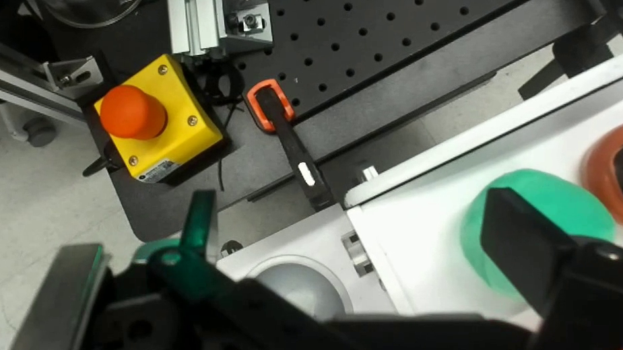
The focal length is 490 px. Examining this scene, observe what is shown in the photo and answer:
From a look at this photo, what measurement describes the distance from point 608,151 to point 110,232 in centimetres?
112.3

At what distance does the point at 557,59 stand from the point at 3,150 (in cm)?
127.4

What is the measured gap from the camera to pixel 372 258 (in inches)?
11.85

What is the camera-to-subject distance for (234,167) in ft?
1.39

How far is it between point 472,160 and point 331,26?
0.586ft

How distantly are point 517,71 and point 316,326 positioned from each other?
1106 mm

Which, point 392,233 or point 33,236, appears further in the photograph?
point 33,236

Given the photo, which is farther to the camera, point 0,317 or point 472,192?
point 0,317

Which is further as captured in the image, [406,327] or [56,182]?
[56,182]

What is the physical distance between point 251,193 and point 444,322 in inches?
12.99

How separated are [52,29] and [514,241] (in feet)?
1.50

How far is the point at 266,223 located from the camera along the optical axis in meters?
1.15

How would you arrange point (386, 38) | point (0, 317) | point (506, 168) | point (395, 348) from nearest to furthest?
point (395, 348), point (506, 168), point (386, 38), point (0, 317)

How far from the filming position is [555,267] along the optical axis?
134mm

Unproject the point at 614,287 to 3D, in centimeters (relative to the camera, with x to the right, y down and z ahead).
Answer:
(6.2, 2.3, 11.1)

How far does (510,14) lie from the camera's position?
413mm

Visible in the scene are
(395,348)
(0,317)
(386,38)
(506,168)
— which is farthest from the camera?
(0,317)

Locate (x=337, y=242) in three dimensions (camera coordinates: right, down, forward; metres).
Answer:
(0.034, 0.092, 0.685)

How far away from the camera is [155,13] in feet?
1.45

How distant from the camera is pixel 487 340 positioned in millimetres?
98

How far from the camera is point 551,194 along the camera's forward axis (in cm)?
24.6

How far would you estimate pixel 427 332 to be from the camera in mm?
99

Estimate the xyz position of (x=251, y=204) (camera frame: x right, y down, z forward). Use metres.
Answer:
(-0.142, 0.070, 1.157)
